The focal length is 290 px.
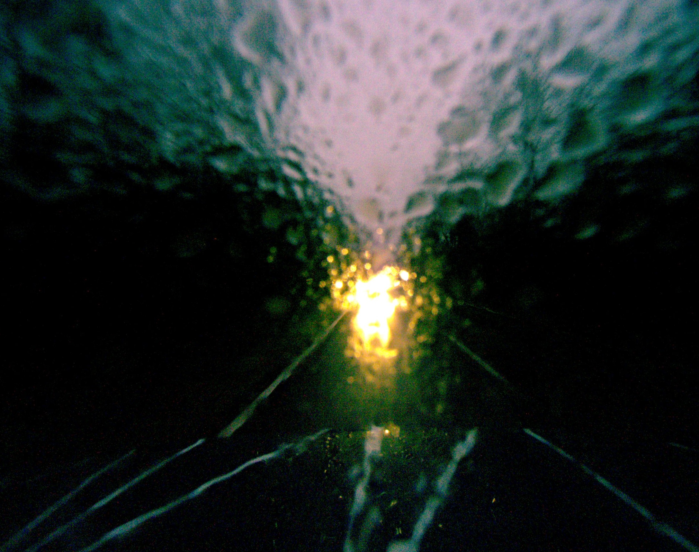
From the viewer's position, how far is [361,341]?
7.57 meters

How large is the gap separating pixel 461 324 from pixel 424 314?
9.15 ft

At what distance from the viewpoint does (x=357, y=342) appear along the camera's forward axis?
7581 millimetres

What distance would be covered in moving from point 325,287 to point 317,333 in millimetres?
36593

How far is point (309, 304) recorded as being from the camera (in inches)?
844

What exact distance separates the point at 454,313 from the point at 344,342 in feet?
22.9

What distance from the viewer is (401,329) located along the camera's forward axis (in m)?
9.05

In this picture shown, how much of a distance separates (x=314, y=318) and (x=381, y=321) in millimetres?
3758

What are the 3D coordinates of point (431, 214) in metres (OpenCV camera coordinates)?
(17.66, -13.42, 62.33)

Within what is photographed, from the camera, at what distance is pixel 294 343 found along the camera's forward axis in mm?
8277

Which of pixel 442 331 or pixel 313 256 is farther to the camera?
pixel 313 256

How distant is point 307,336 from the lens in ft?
30.2

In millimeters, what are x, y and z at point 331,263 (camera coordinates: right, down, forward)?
(-3371, -2204, 54653)

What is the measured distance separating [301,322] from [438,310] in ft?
21.6

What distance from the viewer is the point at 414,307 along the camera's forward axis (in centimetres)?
1500

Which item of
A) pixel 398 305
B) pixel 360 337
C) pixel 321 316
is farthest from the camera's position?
pixel 398 305

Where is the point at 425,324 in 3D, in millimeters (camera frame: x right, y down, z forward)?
(2634, 1675, 10014)

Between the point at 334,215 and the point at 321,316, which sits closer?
the point at 321,316

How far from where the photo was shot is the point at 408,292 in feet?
102

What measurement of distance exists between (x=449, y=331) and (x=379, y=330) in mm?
2150

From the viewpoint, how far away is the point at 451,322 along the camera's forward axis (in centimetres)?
1035

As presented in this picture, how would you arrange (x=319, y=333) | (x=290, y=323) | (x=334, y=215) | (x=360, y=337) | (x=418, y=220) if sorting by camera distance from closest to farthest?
(x=360, y=337), (x=319, y=333), (x=290, y=323), (x=334, y=215), (x=418, y=220)

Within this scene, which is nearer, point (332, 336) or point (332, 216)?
point (332, 336)
